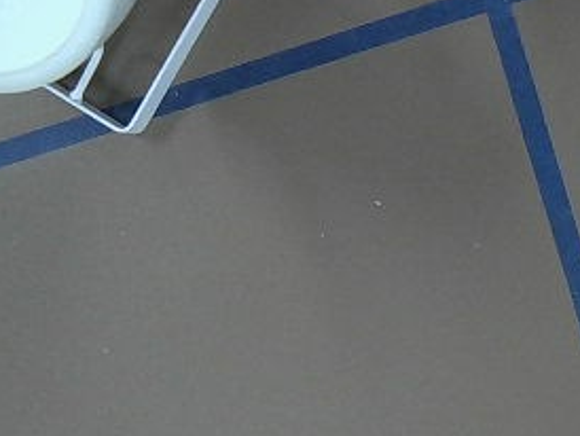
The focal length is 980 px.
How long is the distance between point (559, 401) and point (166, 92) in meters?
0.200

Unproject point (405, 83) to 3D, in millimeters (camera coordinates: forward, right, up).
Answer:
(387, 45, 53)

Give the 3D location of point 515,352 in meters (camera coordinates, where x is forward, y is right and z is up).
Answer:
(0.383, 0.089, -0.053)

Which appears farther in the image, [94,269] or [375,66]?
[94,269]

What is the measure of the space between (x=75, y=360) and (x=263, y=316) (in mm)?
81

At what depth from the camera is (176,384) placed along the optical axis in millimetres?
411

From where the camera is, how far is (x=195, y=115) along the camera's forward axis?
0.405 m

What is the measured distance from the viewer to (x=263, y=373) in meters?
0.404

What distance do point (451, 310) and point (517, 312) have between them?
2.6cm

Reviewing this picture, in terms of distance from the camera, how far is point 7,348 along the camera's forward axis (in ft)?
1.396

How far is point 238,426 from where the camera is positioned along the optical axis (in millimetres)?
407

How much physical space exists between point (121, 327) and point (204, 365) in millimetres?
37

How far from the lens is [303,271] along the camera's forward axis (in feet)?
1.307

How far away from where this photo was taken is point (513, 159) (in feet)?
1.245

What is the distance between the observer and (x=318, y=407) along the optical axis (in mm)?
400

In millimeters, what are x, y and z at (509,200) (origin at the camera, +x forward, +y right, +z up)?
(381, 86, 7)

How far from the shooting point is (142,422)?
0.415m

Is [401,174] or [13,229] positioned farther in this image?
[13,229]

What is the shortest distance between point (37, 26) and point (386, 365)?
0.203m

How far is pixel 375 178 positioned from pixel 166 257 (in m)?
0.091

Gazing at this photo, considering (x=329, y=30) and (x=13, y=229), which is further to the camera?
(x=13, y=229)
